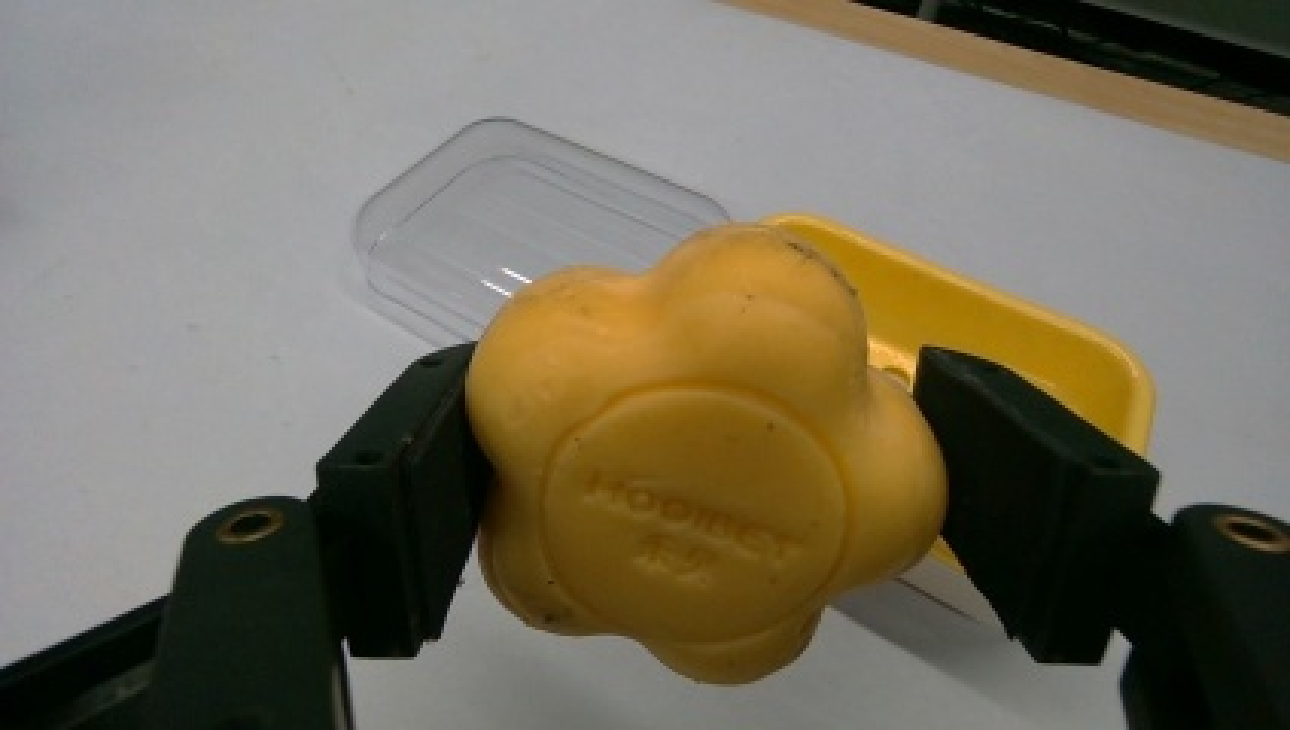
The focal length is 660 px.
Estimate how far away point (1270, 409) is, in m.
0.23
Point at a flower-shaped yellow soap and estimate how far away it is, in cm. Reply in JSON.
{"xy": [713, 457], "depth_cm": 7.1}
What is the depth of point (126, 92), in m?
0.32
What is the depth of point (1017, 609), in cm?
7.4
